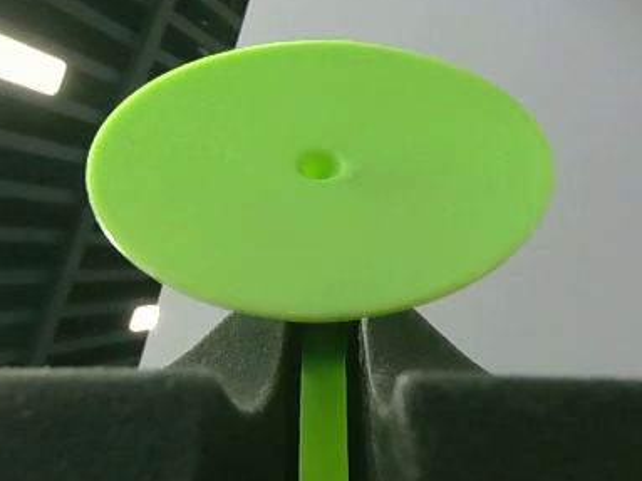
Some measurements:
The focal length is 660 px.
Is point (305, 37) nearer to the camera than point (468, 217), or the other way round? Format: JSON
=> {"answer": "point (468, 217)"}
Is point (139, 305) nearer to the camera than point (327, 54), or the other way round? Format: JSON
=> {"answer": "point (327, 54)"}
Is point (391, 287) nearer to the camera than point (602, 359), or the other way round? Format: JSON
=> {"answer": "point (391, 287)"}
